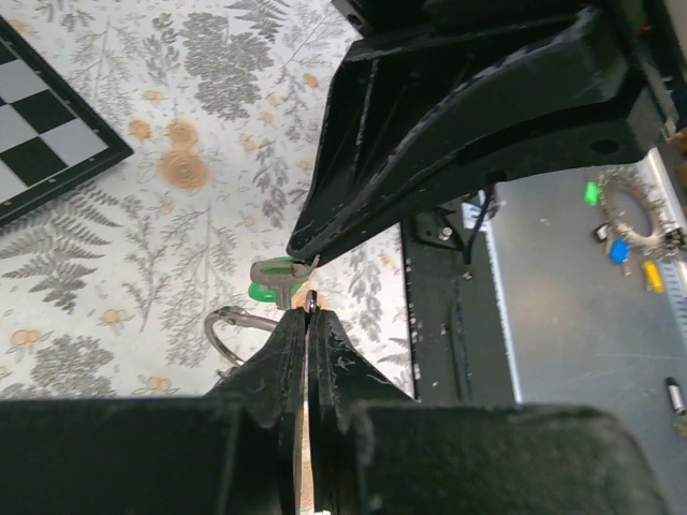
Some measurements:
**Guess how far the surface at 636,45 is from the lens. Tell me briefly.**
Roughly 11.3 cm.

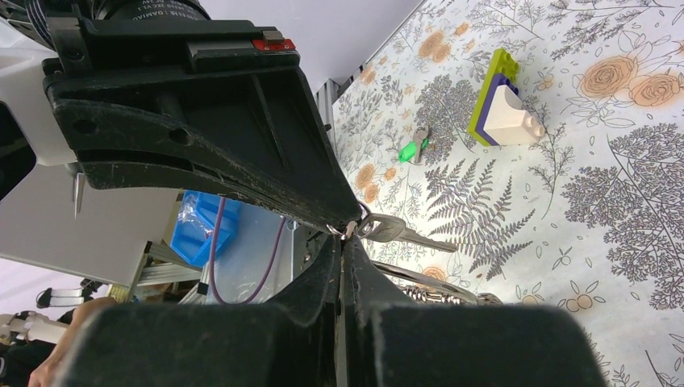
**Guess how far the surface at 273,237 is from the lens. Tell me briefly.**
Roughly 67.8 cm.

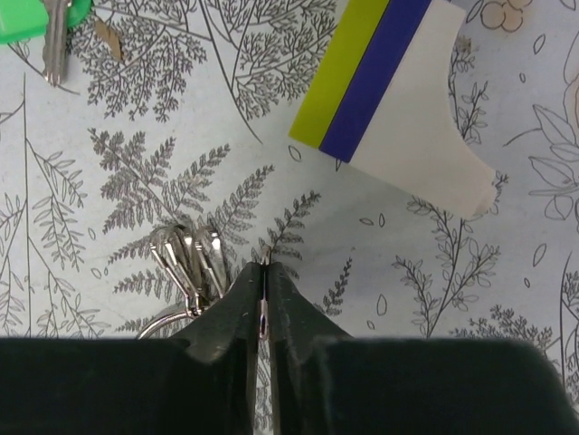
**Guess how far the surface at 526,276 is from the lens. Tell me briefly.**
Roughly 14.9 cm.

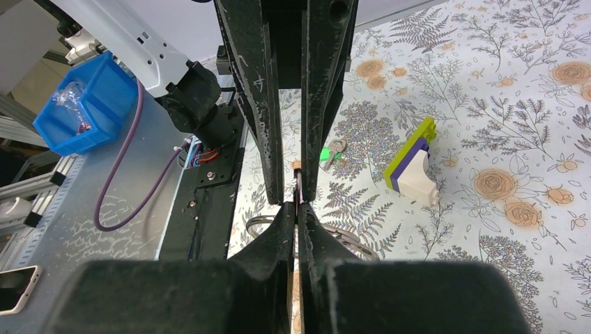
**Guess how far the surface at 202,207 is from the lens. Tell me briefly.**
Roughly 47.7 cm.

